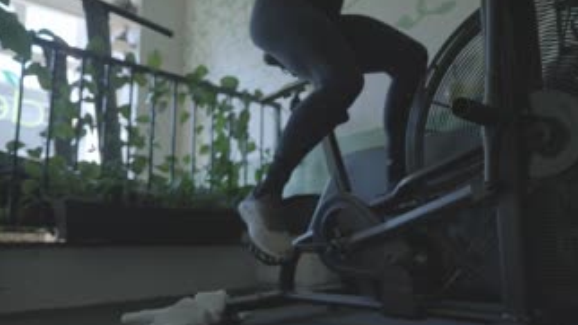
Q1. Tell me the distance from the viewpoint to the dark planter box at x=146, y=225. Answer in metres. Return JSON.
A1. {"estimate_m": 2.65}

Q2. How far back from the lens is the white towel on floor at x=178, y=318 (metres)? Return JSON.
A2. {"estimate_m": 1.75}

